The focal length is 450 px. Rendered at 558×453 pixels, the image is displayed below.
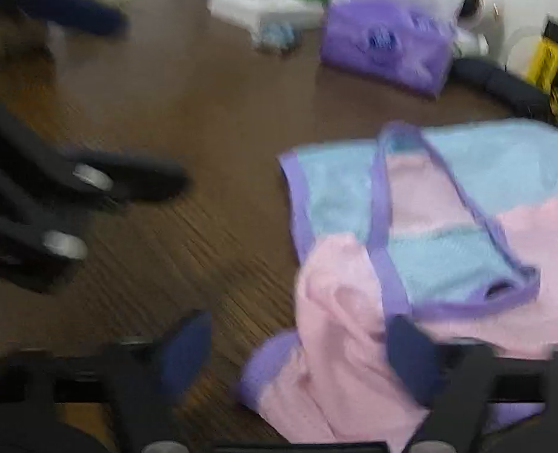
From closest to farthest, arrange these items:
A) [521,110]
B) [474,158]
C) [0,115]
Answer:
[0,115], [474,158], [521,110]

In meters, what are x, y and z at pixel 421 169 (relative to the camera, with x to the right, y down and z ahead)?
(0.101, -0.040, 0.308)

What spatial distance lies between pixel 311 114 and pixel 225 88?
0.085 meters

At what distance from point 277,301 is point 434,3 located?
38.3 centimetres

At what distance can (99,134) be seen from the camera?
1.005 feet

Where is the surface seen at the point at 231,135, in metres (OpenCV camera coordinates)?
(-0.035, -0.066, 0.325)

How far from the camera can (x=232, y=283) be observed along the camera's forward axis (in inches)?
8.39

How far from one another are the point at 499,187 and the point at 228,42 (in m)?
0.354

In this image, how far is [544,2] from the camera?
0.492 meters

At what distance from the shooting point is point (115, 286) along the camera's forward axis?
7.94 inches

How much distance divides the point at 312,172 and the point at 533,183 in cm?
17.5

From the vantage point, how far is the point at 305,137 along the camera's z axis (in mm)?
337

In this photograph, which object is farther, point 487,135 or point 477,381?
point 487,135

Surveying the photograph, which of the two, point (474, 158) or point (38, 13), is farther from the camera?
point (474, 158)

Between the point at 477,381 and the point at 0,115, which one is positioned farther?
the point at 0,115

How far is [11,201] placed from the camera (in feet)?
0.328

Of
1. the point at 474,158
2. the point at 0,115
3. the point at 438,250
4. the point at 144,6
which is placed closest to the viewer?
the point at 0,115

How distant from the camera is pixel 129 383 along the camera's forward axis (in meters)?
0.080

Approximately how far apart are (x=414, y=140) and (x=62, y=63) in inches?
14.04

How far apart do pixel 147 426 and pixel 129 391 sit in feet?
0.046

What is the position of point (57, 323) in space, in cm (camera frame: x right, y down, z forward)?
(-9.7, 4.3, 17.9)

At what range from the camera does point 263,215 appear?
257 millimetres

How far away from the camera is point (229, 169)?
0.954 feet
